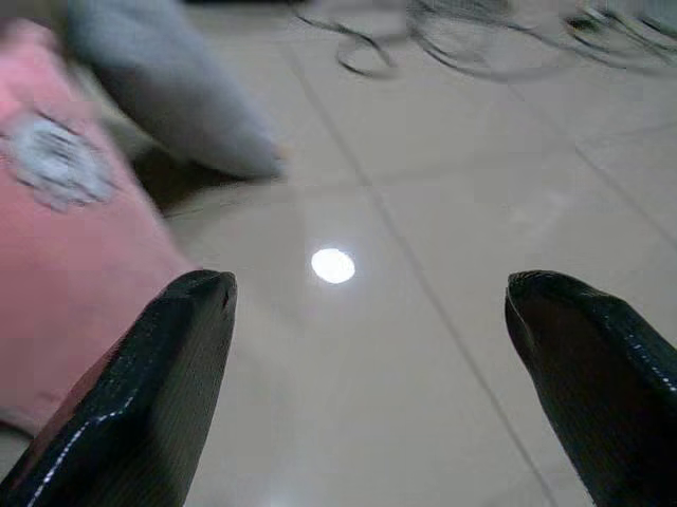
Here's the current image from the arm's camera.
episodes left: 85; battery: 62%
Input: the depth at the pink pillow at (63, 275)?
Output: 0.353 m
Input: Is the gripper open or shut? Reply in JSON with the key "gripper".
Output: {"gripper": "open"}
Input: Distance between the spot at (19, 198) and the pink pillow at (63, 275) please
Output: 0.068 m
Input: For this image, determine the depth of the spot at (19, 198).
Output: 0.321 m
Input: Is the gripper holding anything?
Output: No, there is nothing between the gripper's fingers.
Input: From where this photo was taken, how far away is the spot at (590, 164)?
Output: 0.953 m
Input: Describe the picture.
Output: Two dark gripper fingers reach over a shiny, pale tiled floor, with pink and grey cushions on the left and loose cables at the top.
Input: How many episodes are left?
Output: There are 85 episodes left.
